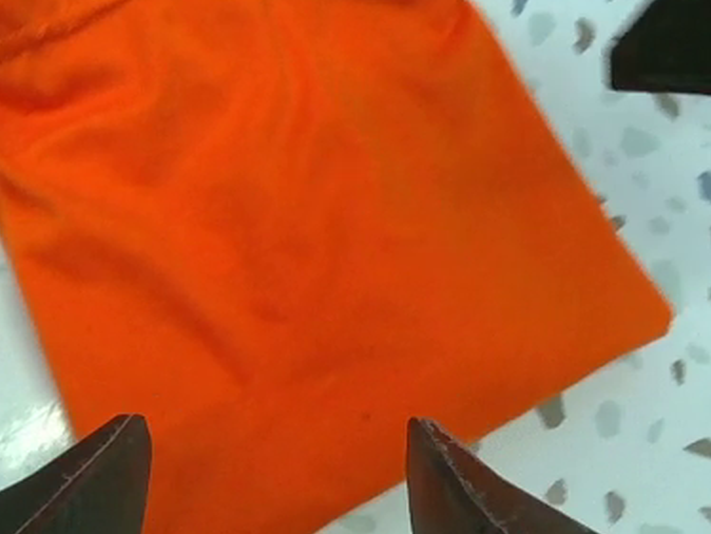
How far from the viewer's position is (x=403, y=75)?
28.2cm

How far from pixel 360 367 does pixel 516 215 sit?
0.086m

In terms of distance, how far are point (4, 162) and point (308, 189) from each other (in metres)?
0.094

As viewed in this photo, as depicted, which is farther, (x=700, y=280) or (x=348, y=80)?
(x=700, y=280)

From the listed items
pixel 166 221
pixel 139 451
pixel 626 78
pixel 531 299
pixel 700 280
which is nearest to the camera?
pixel 139 451

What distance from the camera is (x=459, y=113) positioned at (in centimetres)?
28.3

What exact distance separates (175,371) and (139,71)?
0.098m

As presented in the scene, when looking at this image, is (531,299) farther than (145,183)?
Yes

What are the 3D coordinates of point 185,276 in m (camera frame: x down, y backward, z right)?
(0.003, -0.228, -0.053)

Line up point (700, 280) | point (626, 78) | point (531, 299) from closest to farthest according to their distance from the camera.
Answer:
point (626, 78)
point (531, 299)
point (700, 280)

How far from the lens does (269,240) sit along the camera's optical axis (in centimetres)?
24.1

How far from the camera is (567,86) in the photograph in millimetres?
331

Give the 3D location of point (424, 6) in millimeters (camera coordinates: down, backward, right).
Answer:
(-100, -292, 26)

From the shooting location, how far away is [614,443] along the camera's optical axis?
10.82 inches

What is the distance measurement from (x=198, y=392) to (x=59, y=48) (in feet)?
0.377

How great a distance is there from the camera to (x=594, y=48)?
346 millimetres

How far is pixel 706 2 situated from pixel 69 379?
7.58 inches

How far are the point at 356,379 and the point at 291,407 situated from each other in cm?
2.2

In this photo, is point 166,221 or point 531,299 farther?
point 531,299

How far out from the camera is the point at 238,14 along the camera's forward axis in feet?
0.844

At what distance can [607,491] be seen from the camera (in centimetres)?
26.7

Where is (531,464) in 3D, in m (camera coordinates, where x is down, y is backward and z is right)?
(0.070, -0.260, 0.062)

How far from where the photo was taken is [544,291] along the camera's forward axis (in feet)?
0.853
